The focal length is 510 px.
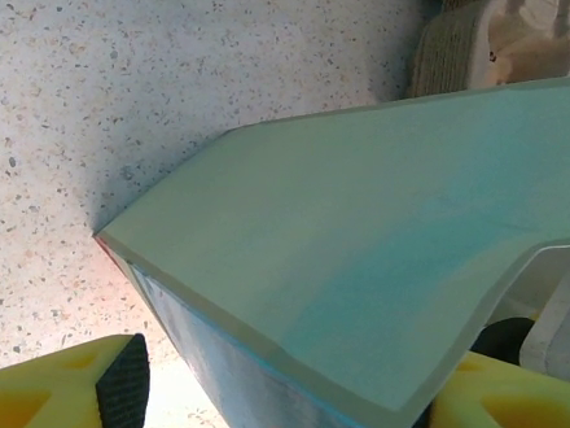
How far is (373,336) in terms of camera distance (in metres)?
0.09

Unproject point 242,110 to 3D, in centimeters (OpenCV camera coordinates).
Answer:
(-2.8, -6.9, 33.4)

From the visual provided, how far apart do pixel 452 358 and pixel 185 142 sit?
26.7 centimetres

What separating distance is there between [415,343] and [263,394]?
0.127ft

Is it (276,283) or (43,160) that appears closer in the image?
(276,283)

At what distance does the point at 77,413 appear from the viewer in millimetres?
63

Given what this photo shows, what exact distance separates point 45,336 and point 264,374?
0.23 m

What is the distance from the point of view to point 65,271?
0.952 ft

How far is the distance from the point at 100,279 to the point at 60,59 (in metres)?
0.13

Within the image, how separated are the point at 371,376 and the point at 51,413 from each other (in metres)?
0.05

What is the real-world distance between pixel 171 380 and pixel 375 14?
0.981 ft

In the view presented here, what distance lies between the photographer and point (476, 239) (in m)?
0.09

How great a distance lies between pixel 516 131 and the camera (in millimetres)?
118

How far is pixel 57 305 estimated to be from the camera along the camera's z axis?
28.9 cm

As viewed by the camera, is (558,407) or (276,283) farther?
(276,283)

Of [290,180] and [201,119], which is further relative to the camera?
[201,119]

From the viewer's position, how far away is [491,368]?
0.08 m

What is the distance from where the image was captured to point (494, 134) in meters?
0.12

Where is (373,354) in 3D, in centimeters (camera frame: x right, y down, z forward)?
(1.4, 2.3, 8.5)

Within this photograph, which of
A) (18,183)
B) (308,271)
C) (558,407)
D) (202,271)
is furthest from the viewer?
(18,183)

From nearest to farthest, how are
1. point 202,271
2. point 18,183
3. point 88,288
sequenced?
point 202,271 → point 18,183 → point 88,288

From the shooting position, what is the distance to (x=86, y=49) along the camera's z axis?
285mm

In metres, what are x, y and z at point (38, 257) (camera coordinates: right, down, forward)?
(-0.141, 0.025, 0.282)
